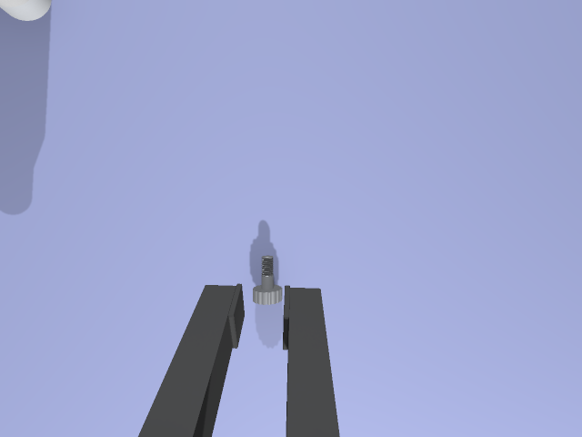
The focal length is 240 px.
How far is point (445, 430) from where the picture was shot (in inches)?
10.38

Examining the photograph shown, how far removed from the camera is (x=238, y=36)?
0.807 ft

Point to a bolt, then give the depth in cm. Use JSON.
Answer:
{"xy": [267, 288], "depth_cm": 22.8}

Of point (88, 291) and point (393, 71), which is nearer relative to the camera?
point (88, 291)

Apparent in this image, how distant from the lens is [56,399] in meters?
0.23

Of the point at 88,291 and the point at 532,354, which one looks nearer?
the point at 88,291

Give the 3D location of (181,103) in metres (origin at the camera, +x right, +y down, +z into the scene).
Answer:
(-0.110, -0.116, 0.241)

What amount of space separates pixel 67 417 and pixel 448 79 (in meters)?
0.52

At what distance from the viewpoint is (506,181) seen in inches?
10.68

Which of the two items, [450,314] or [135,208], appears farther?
[450,314]

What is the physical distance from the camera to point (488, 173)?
0.27 meters

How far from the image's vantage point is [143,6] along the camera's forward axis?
0.24 meters

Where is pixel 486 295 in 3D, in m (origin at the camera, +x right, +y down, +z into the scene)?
(0.219, 0.086, 0.269)

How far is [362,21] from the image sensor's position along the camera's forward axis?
257 millimetres

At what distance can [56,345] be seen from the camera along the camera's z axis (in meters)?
0.23

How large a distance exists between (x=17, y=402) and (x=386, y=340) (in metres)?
0.37

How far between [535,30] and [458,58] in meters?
0.10

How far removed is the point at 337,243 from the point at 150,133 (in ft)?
0.72
